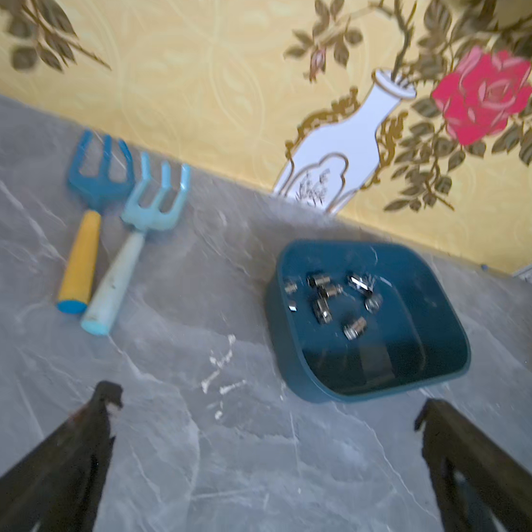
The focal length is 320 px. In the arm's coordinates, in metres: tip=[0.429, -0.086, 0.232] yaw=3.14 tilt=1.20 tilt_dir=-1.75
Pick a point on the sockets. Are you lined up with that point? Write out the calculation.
Sockets: at (323, 313)
Where the gripper would land if lowered vertically: (148, 481)
Offset right in the image ≈ 0.176 m
Offset up in the image ≈ 0.163 m
Image right, in the arm's axes = (cos(yaw), sin(yaw)) = (cos(3.14), sin(3.14)) = (-1.000, 0.002)
Image up, in the arm's axes = (-sin(yaw), cos(yaw)) = (-0.002, -1.000)
Move = offset right × image right + offset up × image up = 0.176 × (-1.000, 0.002) + 0.163 × (-0.002, -1.000) = (-0.176, -0.163) m
New position = tip + move = (0.429, -0.086) + (-0.176, -0.163) = (0.253, -0.249) m
Distance to move = √((-0.176)² + (-0.163)²) = 0.240 m
Lined up (within 0.02 m)? 0.240 ≥ 0.02, so no
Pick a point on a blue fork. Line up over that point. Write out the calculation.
Blue fork: at (97, 180)
Where the gripper would land if lowered vertically: (148, 481)
Offset right in the image ≈ -0.116 m
Offset up in the image ≈ 0.271 m
Image right, in the arm's axes = (cos(yaw), sin(yaw)) = (cos(3.14), sin(3.14)) = (-1.000, 0.002)
Image up, in the arm's axes = (-sin(yaw), cos(yaw)) = (-0.002, -1.000)
Move = offset right × image right + offset up × image up = -0.116 × (-1.000, 0.002) + 0.271 × (-0.002, -1.000) = (0.115, -0.271) m
New position = tip + move = (0.429, -0.086) + (0.115, -0.271) = (0.544, -0.357) m
Distance to move = √(0.115² + (-0.271)²) = 0.294 m
Lined up before the move (within 0.02 m)? 0.294 ≥ 0.02, so no
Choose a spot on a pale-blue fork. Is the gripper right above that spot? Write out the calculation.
Pale-blue fork: at (154, 204)
Where the gripper would land if lowered vertically: (148, 481)
Offset right in the image ≈ -0.048 m
Offset up in the image ≈ 0.258 m
Image right, in the arm's axes = (cos(yaw), sin(yaw)) = (cos(3.14), sin(3.14)) = (-1.000, 0.002)
Image up, in the arm's axes = (-sin(yaw), cos(yaw)) = (-0.002, -1.000)
Move = offset right × image right + offset up × image up = -0.048 × (-1.000, 0.002) + 0.258 × (-0.002, -1.000) = (0.047, -0.258) m
New position = tip + move = (0.429, -0.086) + (0.047, -0.258) = (0.476, -0.344) m
Distance to move = √(0.047² + (-0.258)²) = 0.262 m
Lined up (within 0.02 m)? 0.262 ≥ 0.02, so no
